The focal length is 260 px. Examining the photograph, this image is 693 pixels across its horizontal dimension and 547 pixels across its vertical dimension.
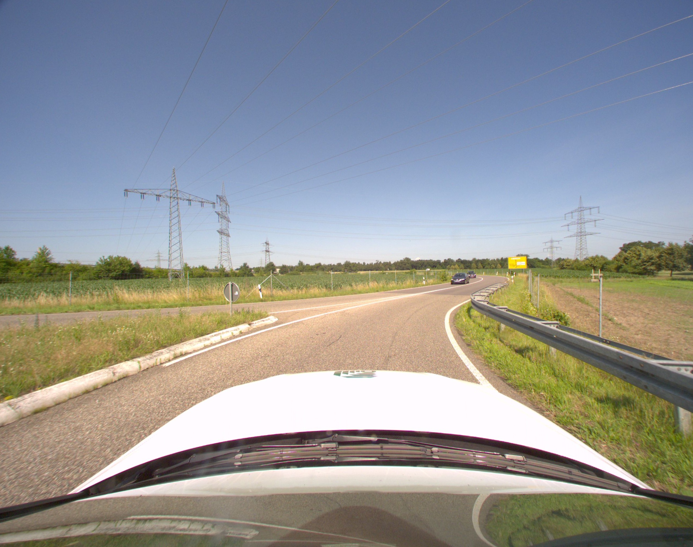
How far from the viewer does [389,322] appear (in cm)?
809

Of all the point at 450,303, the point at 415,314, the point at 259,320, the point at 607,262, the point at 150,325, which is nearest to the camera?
the point at 150,325

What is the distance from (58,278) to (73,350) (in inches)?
3860

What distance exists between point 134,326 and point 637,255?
335 ft

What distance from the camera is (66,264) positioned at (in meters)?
73.0

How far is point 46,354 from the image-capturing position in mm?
4268

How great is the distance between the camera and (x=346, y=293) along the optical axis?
1980cm

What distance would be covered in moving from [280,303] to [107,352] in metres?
10.5

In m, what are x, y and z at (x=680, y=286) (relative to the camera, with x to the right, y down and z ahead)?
(40.09, 1.82, 31.55)

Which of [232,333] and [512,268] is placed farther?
[512,268]

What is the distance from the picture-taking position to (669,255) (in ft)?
176

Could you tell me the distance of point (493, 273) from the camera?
73.3 meters

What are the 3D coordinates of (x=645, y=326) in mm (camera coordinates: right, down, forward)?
(12524, 2297, 11053)

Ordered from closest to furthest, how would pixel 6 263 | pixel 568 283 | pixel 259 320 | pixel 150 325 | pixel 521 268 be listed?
pixel 150 325 → pixel 259 320 → pixel 568 283 → pixel 521 268 → pixel 6 263

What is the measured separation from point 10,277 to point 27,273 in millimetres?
3318

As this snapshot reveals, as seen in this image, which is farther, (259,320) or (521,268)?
(521,268)

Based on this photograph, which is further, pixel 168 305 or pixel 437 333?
pixel 168 305

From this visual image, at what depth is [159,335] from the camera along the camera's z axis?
5.28m

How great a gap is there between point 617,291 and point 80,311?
149 ft

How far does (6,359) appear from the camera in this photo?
12.8 feet

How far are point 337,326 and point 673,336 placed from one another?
1230cm

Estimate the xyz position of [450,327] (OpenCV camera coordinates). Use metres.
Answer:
(2.90, 1.59, 7.59)

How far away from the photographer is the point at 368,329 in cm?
719
